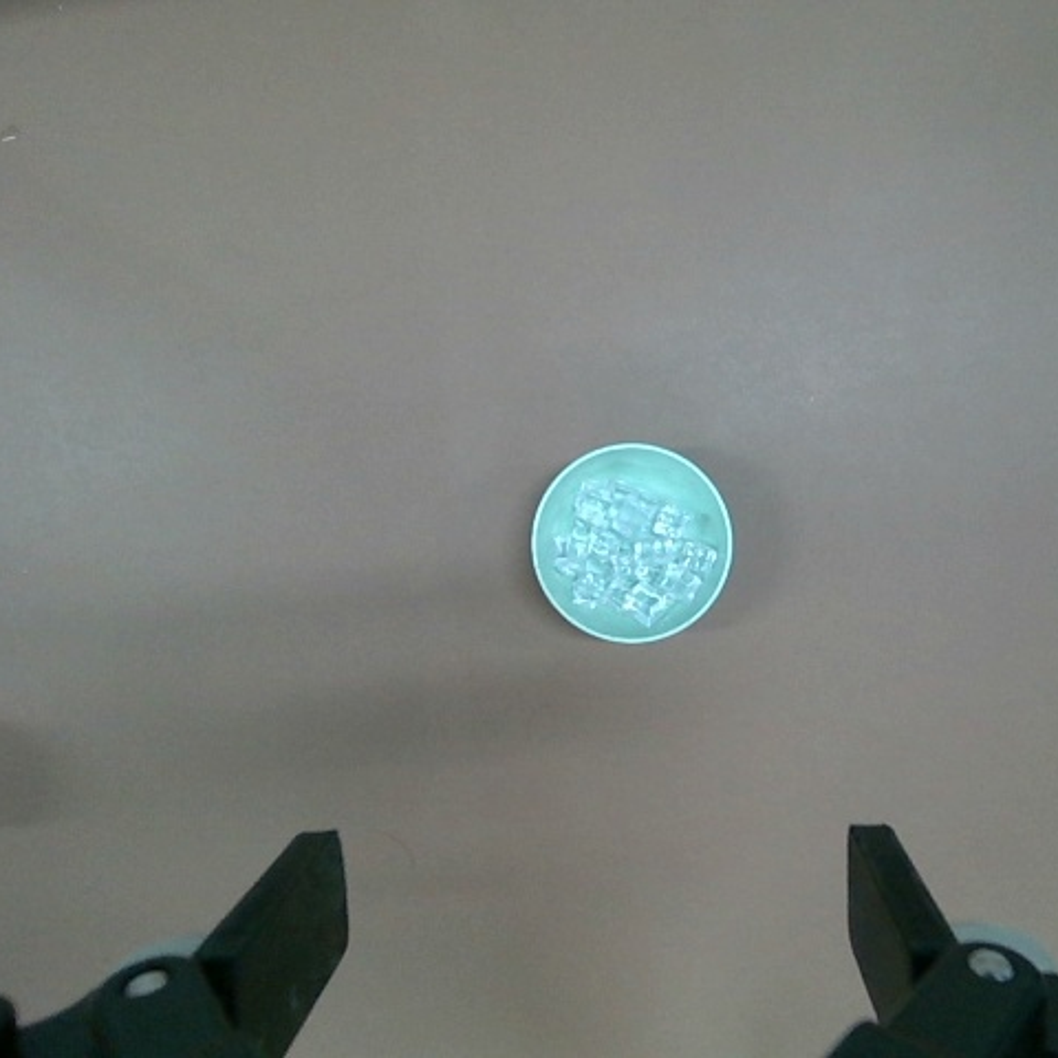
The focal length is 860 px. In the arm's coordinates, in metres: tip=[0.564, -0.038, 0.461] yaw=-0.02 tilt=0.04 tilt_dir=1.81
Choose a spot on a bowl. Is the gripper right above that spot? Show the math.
Bowl: at (660, 483)
Where the gripper would land: (639, 573)
Offset right in the picture: about 0.016 m
Offset up in the picture: about 0.062 m
Picture right, in the arm's axes = (cos(yaw), sin(yaw)) = (cos(-0.02), sin(-0.02)) = (1.000, -0.020)
Picture up, in the arm's axes = (-sin(yaw), cos(yaw)) = (0.020, 1.000)
Move = offset right * picture right + offset up * picture up = 0.016 * (1.000, -0.020) + 0.062 * (0.020, 1.000) = (0.017, 0.062) m
Target = tip + move = (0.564, -0.038) + (0.017, 0.062) = (0.581, 0.024) m
Length of the move = sqrt(0.017^2 + 0.062^2) = 0.064 m
Lined up (within 0.02 m)? 0.064 >= 0.02, so no
